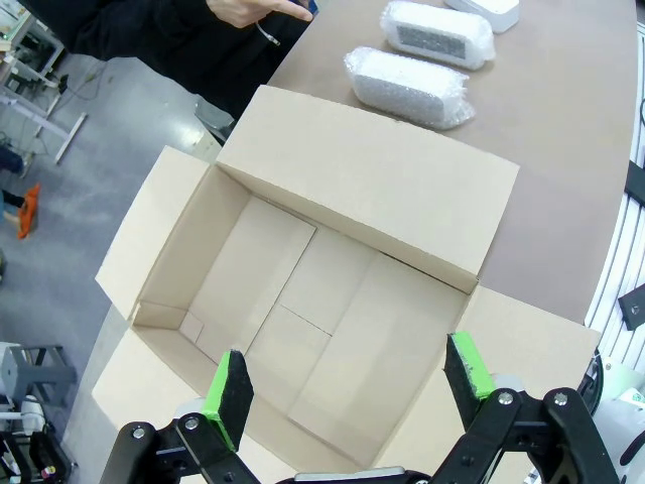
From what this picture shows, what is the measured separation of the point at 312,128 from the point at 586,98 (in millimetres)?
416

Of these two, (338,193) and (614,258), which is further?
(614,258)

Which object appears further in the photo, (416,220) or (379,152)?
(379,152)

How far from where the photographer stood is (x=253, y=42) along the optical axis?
26.16 inches

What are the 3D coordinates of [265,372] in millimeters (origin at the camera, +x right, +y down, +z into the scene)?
(-75, 169, 466)

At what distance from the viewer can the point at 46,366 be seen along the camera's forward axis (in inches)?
65.82

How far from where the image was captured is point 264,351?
474 mm

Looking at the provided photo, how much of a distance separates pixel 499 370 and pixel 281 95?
15.62 inches

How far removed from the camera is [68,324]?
1923mm

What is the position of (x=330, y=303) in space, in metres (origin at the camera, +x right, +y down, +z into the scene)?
(0.011, 0.072, 0.461)

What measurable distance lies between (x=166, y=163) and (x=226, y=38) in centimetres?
31.5

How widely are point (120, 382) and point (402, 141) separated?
0.452 meters

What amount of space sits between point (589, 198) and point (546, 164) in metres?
0.074

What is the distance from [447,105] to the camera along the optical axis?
1.369ft

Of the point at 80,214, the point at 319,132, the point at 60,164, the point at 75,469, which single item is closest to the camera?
the point at 319,132

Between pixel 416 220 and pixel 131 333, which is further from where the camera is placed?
pixel 131 333

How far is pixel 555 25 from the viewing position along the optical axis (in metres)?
0.452

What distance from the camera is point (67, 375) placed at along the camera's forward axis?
5.796 feet

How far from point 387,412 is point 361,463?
7.4cm

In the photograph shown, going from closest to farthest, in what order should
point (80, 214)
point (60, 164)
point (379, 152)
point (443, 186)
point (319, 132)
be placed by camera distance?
point (443, 186)
point (379, 152)
point (319, 132)
point (80, 214)
point (60, 164)

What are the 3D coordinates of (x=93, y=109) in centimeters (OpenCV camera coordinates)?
(-186.2, -111.9, 242.3)

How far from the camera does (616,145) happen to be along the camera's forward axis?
0.383m

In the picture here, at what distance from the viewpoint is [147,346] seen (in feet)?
1.362
